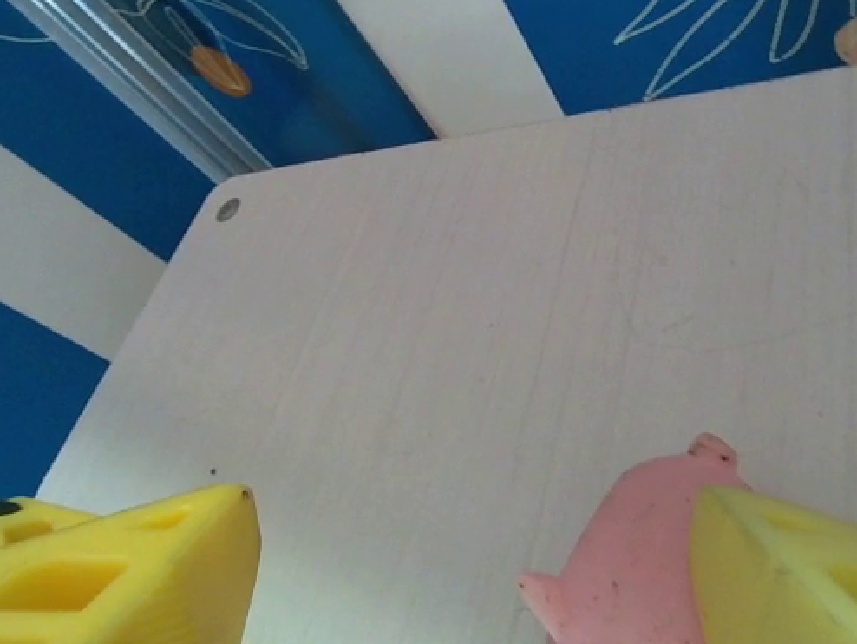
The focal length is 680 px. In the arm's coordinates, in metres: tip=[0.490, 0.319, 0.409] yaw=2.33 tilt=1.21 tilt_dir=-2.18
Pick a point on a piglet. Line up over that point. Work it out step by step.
Piglet: pixel (620, 622)
Where the gripper would land: (585, 596)
Offset right in the picture ≈ 0.014 m
Offset up in the picture ≈ -0.012 m
Picture right, in the arm's axes = (cos(yaw), sin(yaw)) = (cos(2.33), sin(2.33)) = (-0.688, 0.725)
Picture up, in the arm's axes = (-sin(yaw), cos(yaw)) = (-0.725, -0.688)
Move = offset right · picture right + offset up · picture up = 0.014 · (-0.688, 0.725) + (-0.012) · (-0.725, -0.688) = (-0.001, 0.018) m
Target = tip + move = (0.490, 0.319) + (-0.001, 0.018) = (0.489, 0.337) m
Length of the move = √((-0.001)² + 0.018²) = 0.018 m
Lined up before the move (within 0.02 m)? 0.018 < 0.02, so yes
